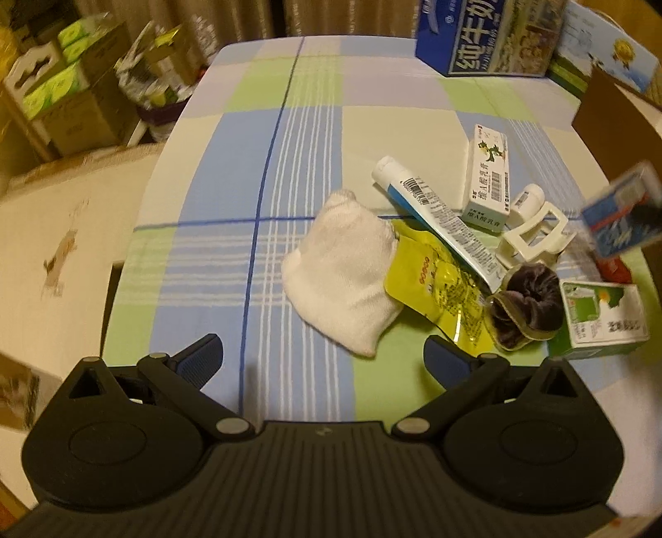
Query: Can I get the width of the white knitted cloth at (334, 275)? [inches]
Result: 3.1 inches
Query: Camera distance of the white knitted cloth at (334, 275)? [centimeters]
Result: 18.9 centimeters
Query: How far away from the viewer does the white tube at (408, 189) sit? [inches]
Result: 9.1 inches
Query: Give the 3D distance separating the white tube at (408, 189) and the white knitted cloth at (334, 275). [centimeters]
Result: 9.8 centimeters
